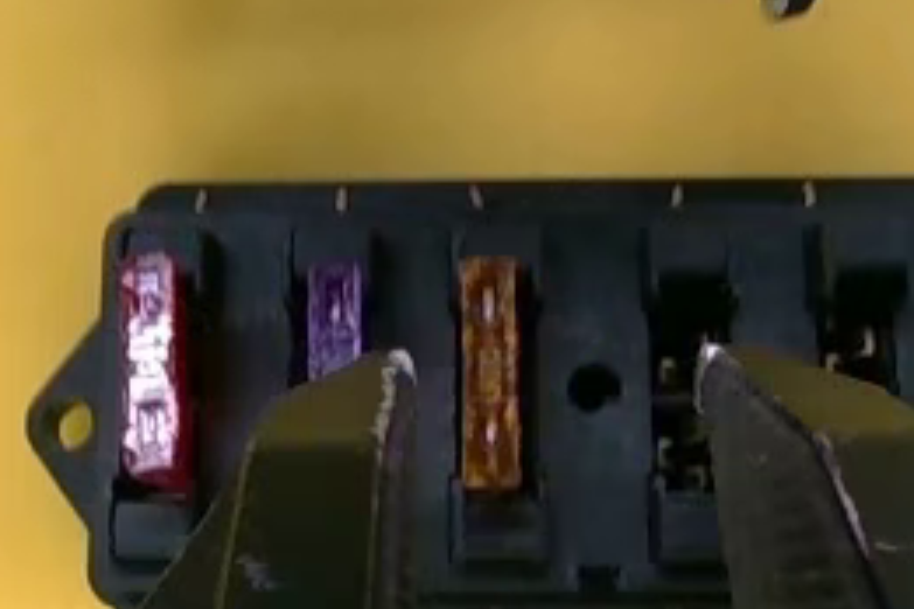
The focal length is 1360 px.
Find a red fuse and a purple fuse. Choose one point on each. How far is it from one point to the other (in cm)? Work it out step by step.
Red fuse: pixel (152, 299), depth ≈ 12.0 cm
Purple fuse: pixel (334, 285), depth ≈ 12.2 cm
Difference in the image plane ≈ 1.6 cm
Depth difference = 12.2 - 12.0 = 0.2 cm
Total distance = √(difference in the image plane² + depth difference²) = √(1.6² + 0.2²) = 1.6 cm
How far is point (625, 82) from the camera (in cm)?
15.1
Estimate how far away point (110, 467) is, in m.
0.123
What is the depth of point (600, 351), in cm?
12.2
